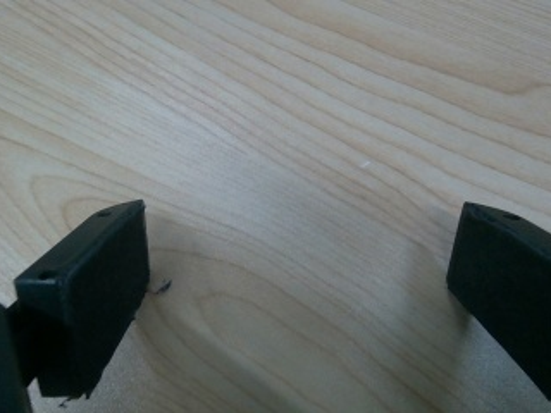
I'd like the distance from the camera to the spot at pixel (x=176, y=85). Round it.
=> Around 0.13m.
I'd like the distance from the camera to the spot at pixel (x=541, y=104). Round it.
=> Around 0.13m.
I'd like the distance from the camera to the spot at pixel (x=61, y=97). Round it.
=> Around 0.13m.
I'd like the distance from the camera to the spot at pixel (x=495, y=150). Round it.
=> Around 0.12m.
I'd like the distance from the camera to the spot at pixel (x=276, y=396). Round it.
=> Around 0.09m.
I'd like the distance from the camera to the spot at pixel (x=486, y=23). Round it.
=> Around 0.15m.
